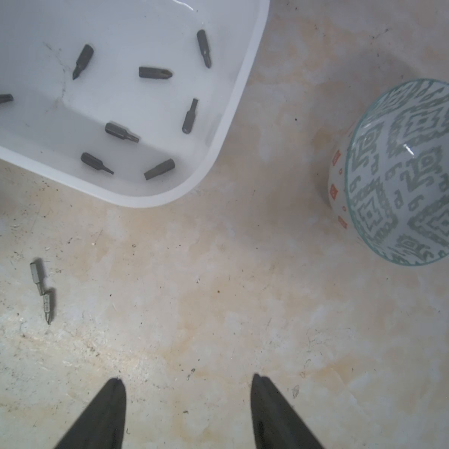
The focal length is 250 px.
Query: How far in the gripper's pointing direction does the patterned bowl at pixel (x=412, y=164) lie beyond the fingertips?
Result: About 157 mm
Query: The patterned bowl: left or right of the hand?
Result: Right
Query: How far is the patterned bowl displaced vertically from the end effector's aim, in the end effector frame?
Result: Up 42 mm
